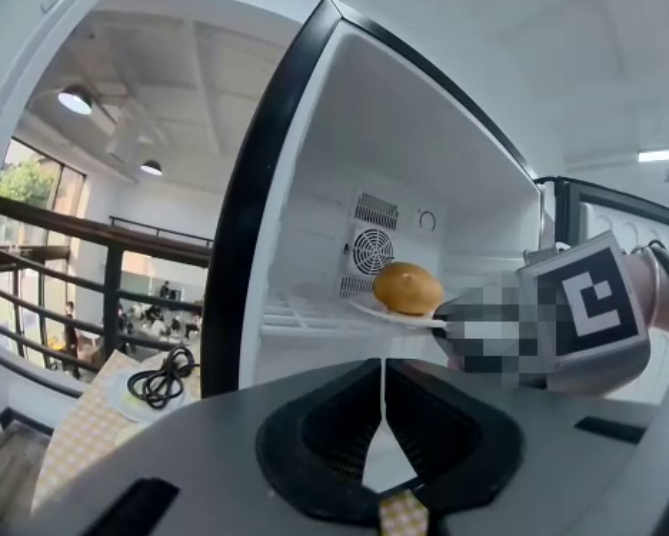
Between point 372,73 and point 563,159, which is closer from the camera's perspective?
point 372,73

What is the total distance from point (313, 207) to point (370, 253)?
0.416 ft

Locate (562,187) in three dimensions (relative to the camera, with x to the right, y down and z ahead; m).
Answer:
(0.351, -0.125, 0.208)

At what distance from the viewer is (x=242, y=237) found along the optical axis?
0.114 meters

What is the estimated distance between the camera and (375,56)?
128 mm

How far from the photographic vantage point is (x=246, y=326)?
12.0 cm

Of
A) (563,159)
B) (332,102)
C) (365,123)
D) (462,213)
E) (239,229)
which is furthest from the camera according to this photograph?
(563,159)

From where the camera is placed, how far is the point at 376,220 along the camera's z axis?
375 millimetres

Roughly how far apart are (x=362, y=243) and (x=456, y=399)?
1.055 feet

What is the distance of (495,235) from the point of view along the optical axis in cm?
31.4

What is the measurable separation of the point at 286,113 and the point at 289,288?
25.9 centimetres

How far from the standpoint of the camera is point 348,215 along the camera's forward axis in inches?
14.00

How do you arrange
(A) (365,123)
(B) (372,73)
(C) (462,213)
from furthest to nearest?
(C) (462,213)
(A) (365,123)
(B) (372,73)

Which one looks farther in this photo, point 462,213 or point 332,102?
point 462,213

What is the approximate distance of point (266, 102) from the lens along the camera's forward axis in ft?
0.351

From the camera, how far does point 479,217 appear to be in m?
0.349

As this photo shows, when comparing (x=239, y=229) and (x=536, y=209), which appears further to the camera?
(x=536, y=209)

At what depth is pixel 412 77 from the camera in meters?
0.140

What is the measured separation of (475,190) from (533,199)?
10.2 cm

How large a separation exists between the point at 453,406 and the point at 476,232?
1.289ft

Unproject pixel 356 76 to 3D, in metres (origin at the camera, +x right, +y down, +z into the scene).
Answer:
(0.012, -0.169, 0.151)

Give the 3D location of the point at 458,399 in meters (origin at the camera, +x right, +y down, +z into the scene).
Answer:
(0.040, 0.047, 0.061)

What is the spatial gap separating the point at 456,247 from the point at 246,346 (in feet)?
1.362
